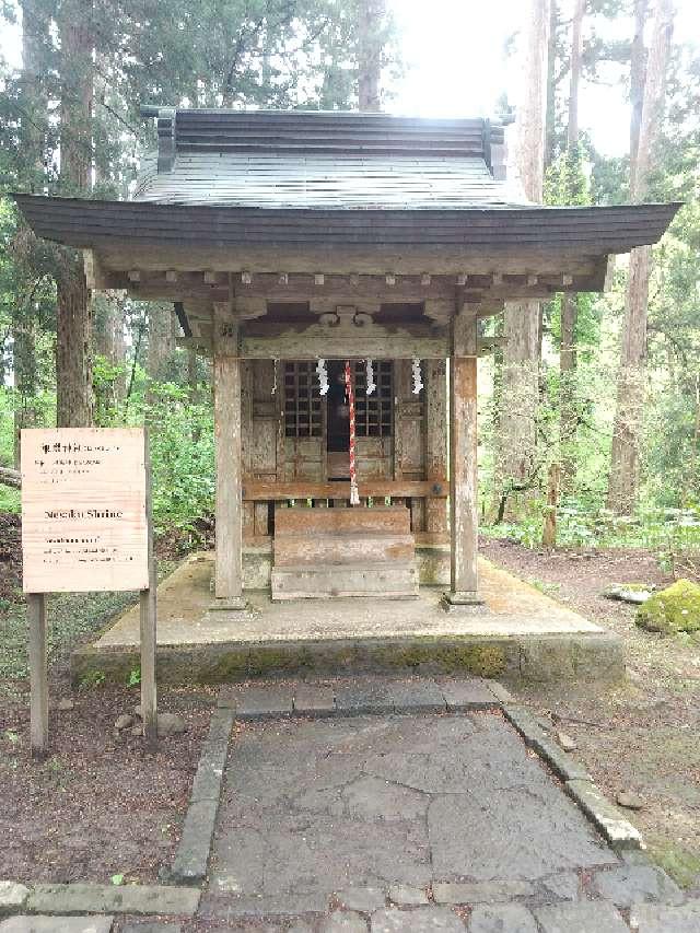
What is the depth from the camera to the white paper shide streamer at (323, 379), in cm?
541.8
